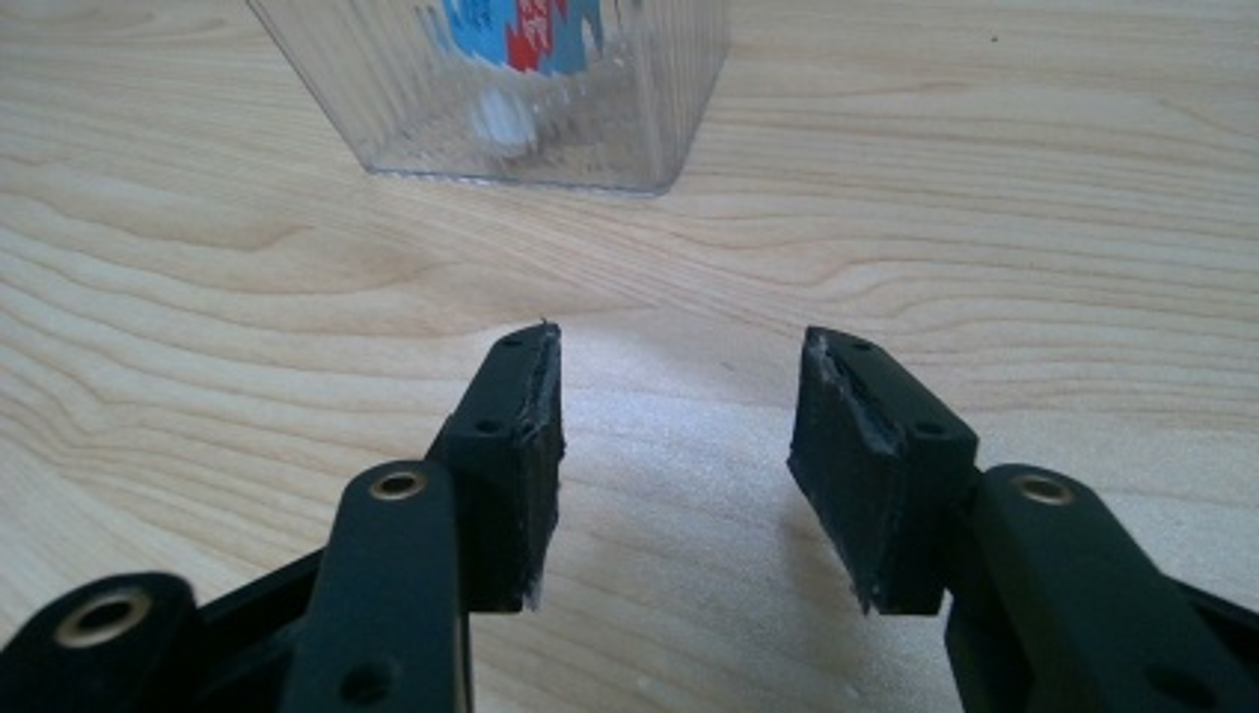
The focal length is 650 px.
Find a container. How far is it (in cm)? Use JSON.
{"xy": [479, 90], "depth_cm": 15.4}
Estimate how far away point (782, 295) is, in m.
0.14
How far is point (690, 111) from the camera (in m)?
0.17
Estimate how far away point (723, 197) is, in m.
0.17
